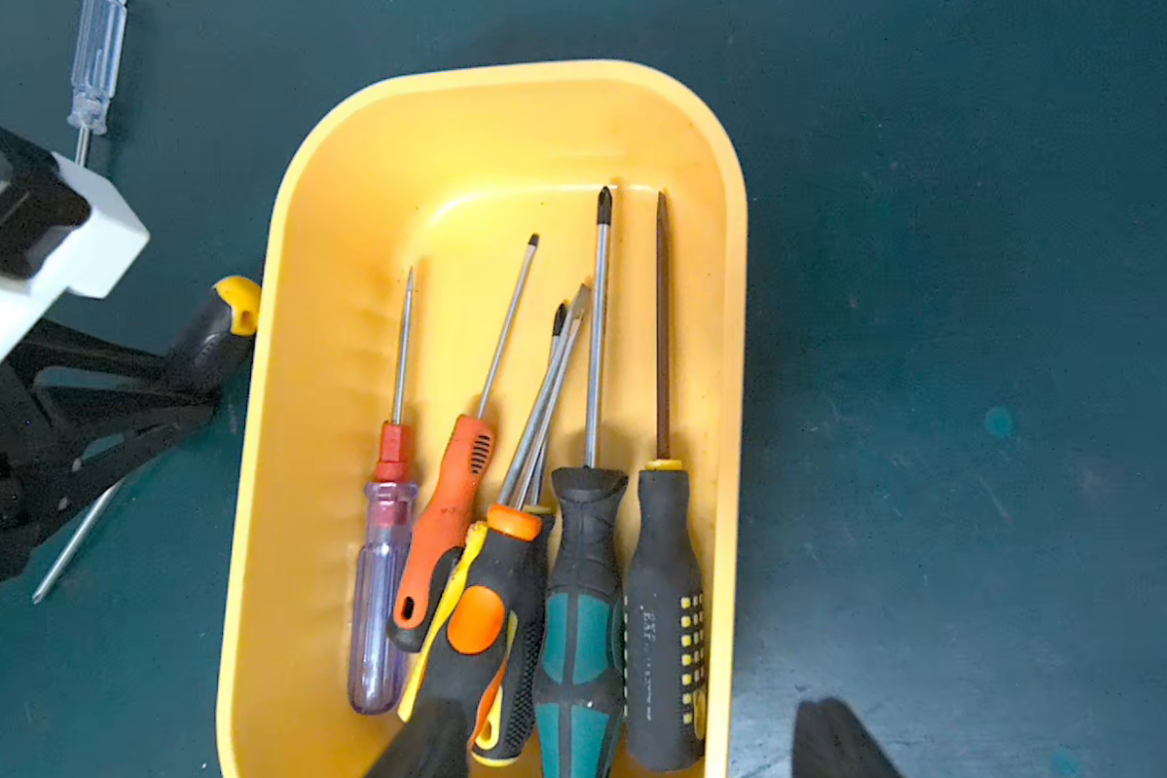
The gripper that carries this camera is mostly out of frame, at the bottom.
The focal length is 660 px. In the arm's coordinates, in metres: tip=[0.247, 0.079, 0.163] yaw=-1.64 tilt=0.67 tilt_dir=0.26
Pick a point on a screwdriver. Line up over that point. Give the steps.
Screwdriver: at (664, 597)
Where the gripper would land: (701, 624)
Error right in the picture ≈ -0.017 m
Error up in the picture ≈ 0.001 m
Picture right, in the arm's axes = (cos(yaw), sin(yaw)) = (cos(-1.64), sin(-1.64)) = (-0.069, -0.998)
Picture up, in the arm's axes = (-sin(yaw), cos(yaw)) = (0.998, -0.069)
Move = error right × picture right + error up × picture up = -0.017 × (-0.069, -0.998) + 0.001 × (0.998, -0.069) = (0.002, 0.017) m
Target = tip + move = (0.247, 0.079) + (0.002, 0.017) = (0.249, 0.096) m
Length of the move = √(0.002² + 0.017²) = 0.017 m
Lined up to begin with (within 0.02 m)? 0.017 < 0.02, so yes
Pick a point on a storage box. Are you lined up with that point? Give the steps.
Storage box: at (450, 164)
Where the gripper would land: (701, 624)
Error right in the picture ≈ -0.104 m
Error up in the picture ≈ 0.159 m
Picture right, in the arm's axes = (cos(yaw), sin(yaw)) = (cos(-1.64), sin(-1.64)) = (-0.069, -0.998)
Picture up, in the arm's axes = (-sin(yaw), cos(yaw)) = (0.998, -0.069)
Move = error right × picture right + error up × picture up = -0.104 × (-0.069, -0.998) + 0.159 × (0.998, -0.069) = (0.166, 0.093) m
Target = tip + move = (0.247, 0.079) + (0.166, 0.093) = (0.413, 0.172) m
Length of the move = √(0.166² + 0.093²) = 0.190 m
Lined up (within 0.02 m)? 0.190 ≥ 0.02, so no
